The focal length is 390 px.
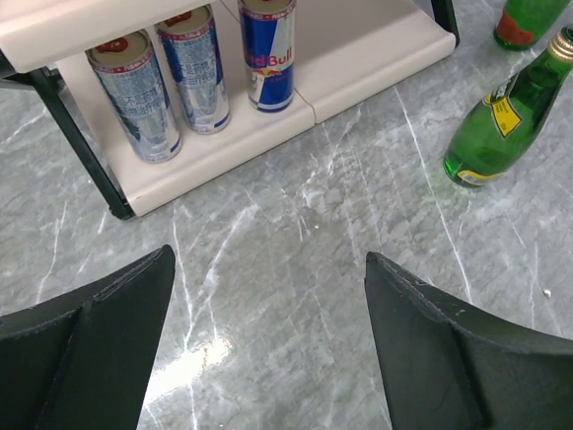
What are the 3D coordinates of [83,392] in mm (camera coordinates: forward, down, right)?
(84, 39, -45)

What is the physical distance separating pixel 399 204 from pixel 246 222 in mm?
171

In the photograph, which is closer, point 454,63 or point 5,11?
point 5,11

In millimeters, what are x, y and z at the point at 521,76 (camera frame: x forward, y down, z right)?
(330, -119, 202)

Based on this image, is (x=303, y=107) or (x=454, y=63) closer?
(x=303, y=107)

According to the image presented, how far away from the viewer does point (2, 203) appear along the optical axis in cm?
41.4

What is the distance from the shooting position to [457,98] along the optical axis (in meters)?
0.50

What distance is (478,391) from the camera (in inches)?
2.54

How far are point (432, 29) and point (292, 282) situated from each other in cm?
38.9

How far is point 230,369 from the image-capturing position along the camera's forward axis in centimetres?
35.3

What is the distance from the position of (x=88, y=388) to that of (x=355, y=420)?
30.9 centimetres

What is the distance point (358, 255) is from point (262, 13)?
24.7 centimetres

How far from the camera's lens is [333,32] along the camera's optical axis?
1.663 ft

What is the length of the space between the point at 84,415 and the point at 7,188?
436 mm

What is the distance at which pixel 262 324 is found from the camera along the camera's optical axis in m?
0.37

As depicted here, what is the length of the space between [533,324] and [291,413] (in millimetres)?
251

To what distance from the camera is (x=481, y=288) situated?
393 millimetres

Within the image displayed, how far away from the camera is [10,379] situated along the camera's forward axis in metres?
0.06

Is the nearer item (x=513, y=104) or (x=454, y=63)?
(x=513, y=104)

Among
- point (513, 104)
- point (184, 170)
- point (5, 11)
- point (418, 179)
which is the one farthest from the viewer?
point (418, 179)

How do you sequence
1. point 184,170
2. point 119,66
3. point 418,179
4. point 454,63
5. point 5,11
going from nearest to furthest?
point 5,11 → point 119,66 → point 184,170 → point 418,179 → point 454,63

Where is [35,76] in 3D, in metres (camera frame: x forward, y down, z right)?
(0.304, -0.111, -0.202)

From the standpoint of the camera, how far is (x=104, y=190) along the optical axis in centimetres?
38.3
